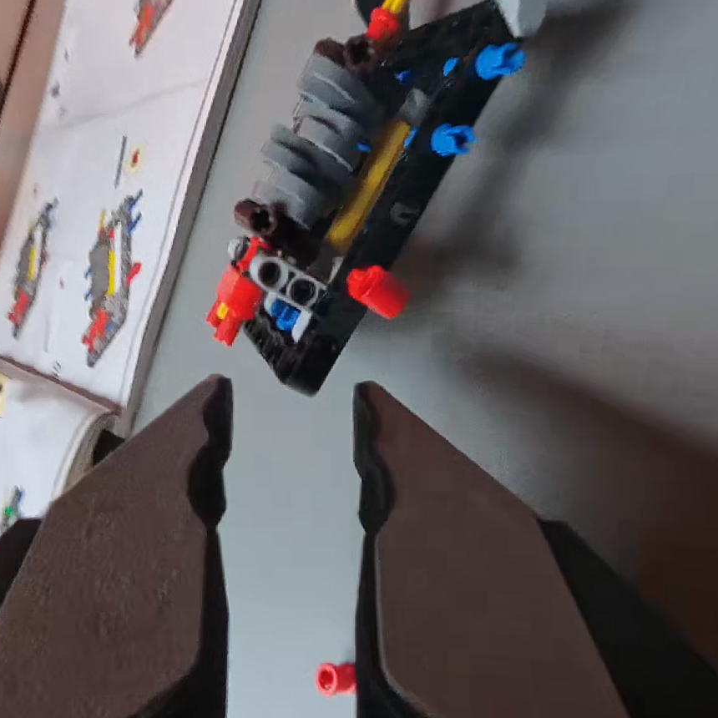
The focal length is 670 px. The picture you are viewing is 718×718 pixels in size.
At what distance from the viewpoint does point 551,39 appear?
0.173m

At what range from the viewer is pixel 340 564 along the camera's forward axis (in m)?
0.166

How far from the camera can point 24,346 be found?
1.075ft

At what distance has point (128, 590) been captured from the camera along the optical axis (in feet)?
0.252

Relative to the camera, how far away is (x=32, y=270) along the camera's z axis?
346 mm
